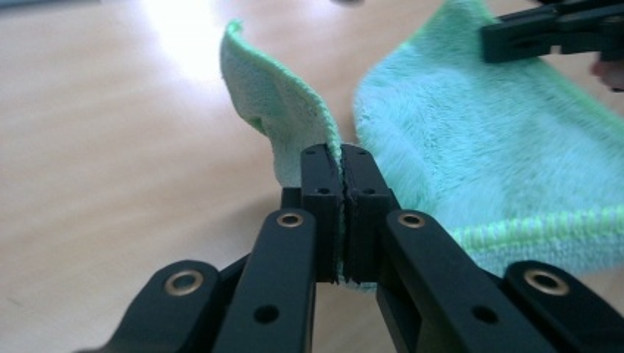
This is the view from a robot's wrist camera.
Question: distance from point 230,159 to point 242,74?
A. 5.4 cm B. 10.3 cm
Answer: B

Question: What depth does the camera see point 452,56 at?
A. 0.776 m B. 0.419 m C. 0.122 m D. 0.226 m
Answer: D

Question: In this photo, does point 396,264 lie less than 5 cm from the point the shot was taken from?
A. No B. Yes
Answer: A

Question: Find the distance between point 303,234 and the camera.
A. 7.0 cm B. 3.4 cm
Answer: A

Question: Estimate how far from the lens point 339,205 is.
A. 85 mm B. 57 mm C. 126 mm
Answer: A

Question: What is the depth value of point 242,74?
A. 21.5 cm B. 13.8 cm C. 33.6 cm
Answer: B

